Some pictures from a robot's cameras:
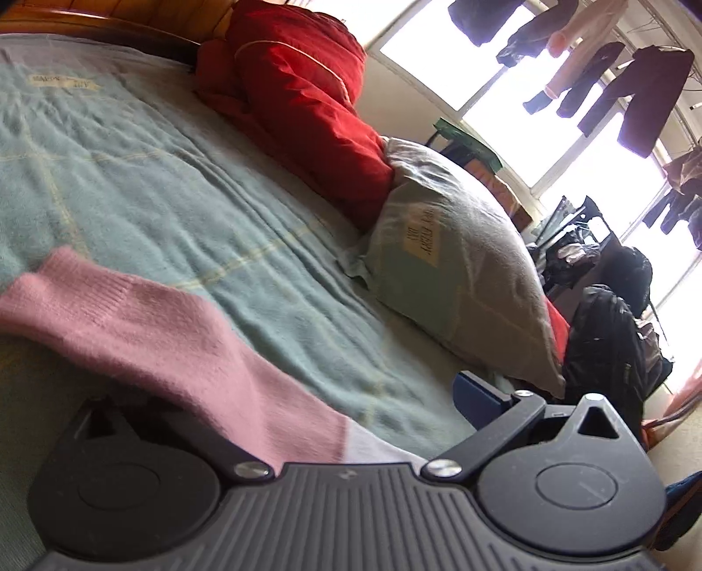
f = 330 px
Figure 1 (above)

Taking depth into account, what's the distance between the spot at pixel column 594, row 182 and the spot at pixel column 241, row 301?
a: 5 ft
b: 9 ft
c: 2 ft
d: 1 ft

b: 9 ft

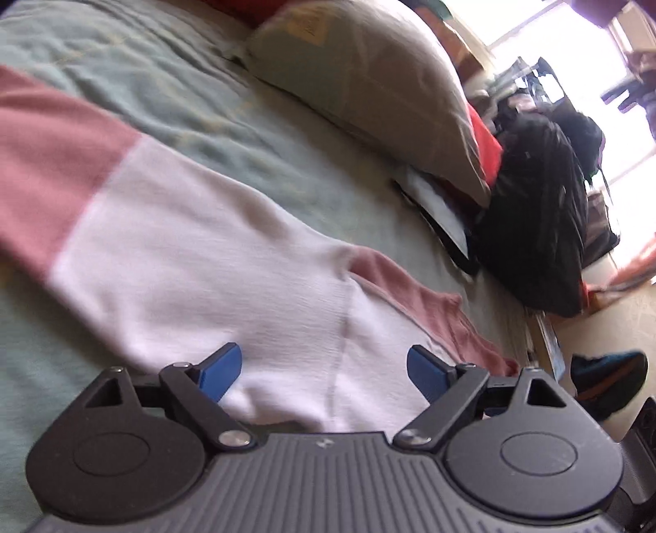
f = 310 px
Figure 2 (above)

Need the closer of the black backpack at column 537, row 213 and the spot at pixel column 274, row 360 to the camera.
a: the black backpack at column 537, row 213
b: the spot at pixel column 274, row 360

b: the spot at pixel column 274, row 360

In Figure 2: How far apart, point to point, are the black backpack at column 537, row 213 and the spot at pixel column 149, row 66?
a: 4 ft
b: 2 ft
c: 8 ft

b: 2 ft

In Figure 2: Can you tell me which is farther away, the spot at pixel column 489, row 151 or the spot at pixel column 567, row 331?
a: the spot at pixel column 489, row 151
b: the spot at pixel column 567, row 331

b: the spot at pixel column 567, row 331

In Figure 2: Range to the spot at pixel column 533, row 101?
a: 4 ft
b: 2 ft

a: 4 ft

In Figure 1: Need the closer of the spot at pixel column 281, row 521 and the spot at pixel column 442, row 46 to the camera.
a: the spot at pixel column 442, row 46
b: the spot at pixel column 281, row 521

b: the spot at pixel column 281, row 521

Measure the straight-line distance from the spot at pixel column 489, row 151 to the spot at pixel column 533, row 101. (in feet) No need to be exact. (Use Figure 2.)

3 ft

